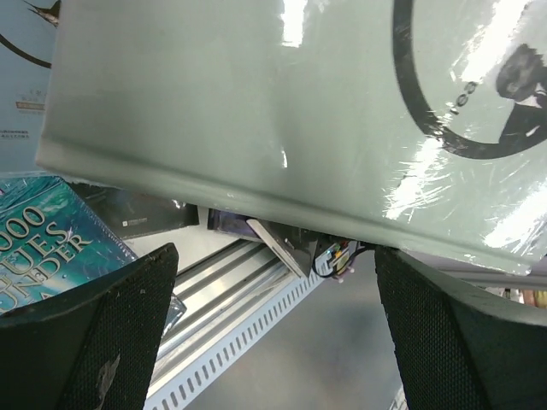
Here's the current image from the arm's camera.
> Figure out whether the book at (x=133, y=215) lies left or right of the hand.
left
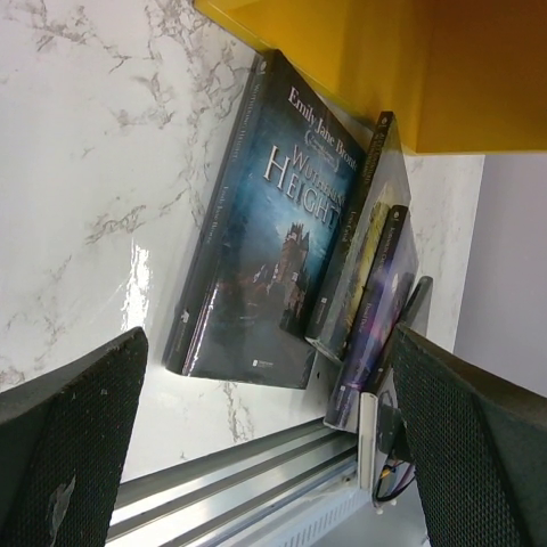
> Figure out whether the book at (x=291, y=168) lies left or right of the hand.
right
